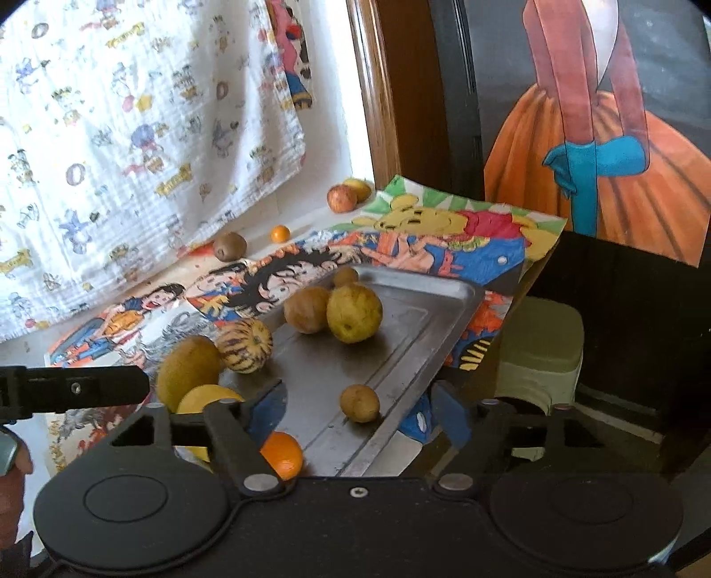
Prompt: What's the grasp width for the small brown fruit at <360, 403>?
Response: 28mm

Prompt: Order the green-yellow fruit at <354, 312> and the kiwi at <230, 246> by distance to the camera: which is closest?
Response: The green-yellow fruit

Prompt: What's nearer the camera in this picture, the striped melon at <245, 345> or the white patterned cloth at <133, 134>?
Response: The striped melon

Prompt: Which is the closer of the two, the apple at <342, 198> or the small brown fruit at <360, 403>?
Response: The small brown fruit

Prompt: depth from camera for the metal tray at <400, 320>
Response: 323mm

